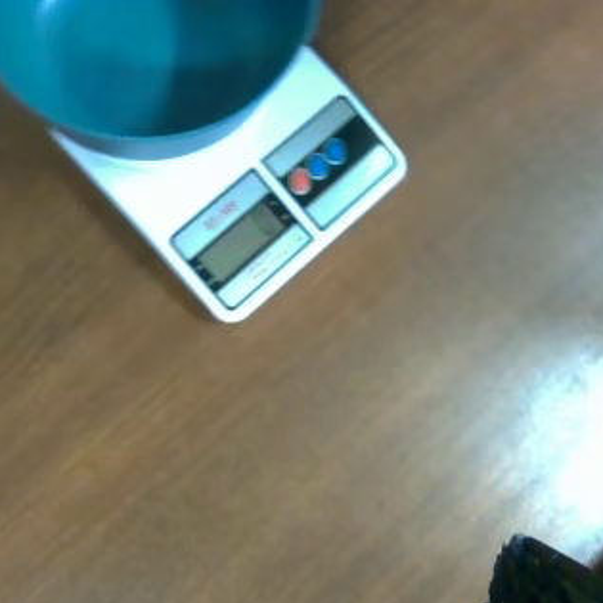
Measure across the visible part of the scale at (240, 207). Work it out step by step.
Actual span ≈ 15.4 cm
Edges: (141, 232), (327, 65)
Span in the image = √((327 - 141)² + (232 - 65)²) = 250 px
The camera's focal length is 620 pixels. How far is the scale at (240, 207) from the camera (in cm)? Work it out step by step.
Depth = focal length × actual span / span in the image = 620 × 15.4 / 250 = 38.2 cm
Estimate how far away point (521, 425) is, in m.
0.376
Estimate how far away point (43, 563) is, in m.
0.348
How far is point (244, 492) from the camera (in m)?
0.360
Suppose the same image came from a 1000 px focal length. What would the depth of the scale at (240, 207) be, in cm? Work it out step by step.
Depth = focal length × actual span / span in the image = 1000 × 15.4 / 250 = 61.6 cm
